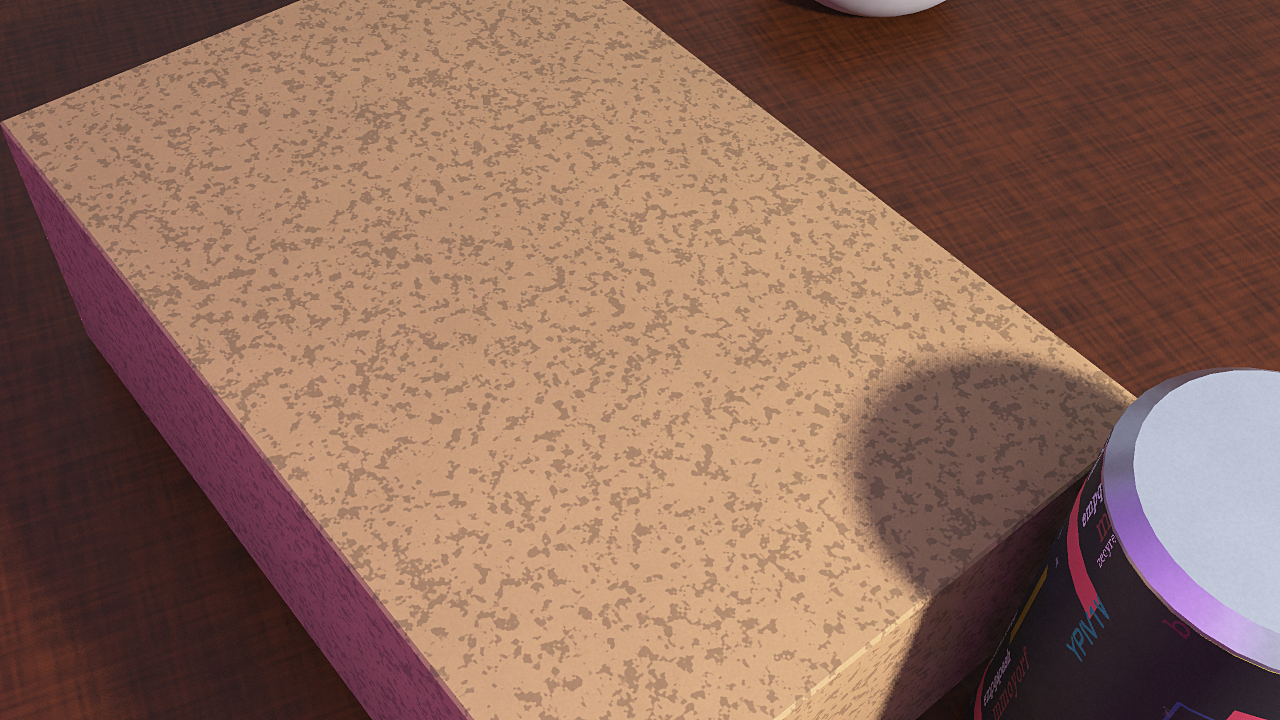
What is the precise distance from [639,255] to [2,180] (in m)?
0.246

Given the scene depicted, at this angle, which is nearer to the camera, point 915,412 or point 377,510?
point 377,510

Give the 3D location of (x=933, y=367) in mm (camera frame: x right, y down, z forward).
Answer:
(65, 2, 301)

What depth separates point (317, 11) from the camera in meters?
0.373

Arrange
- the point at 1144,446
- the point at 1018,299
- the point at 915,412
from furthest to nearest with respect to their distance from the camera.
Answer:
1. the point at 1018,299
2. the point at 915,412
3. the point at 1144,446

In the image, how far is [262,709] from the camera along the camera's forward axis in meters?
0.332

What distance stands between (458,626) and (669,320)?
0.088 metres

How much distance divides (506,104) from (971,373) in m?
0.138

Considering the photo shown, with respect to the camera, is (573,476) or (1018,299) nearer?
(573,476)

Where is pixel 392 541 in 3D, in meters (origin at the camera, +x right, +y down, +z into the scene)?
(-0.049, 0.036, 0.267)

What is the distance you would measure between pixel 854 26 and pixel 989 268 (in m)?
0.129

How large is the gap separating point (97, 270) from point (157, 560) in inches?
3.13

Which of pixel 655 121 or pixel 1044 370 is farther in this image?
pixel 655 121

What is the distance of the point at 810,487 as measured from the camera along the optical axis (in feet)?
0.916

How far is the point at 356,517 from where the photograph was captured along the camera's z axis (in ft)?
0.885

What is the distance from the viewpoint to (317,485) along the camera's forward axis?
274 millimetres

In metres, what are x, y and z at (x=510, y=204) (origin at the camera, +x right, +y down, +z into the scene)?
(-0.031, -0.038, 0.328)

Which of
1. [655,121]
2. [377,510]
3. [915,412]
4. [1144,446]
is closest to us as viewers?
[1144,446]

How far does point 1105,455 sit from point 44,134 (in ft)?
0.854

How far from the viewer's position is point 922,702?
328 mm

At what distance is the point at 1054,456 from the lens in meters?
0.287

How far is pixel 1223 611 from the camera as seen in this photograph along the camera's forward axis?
222 mm

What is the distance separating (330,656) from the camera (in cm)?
33.4
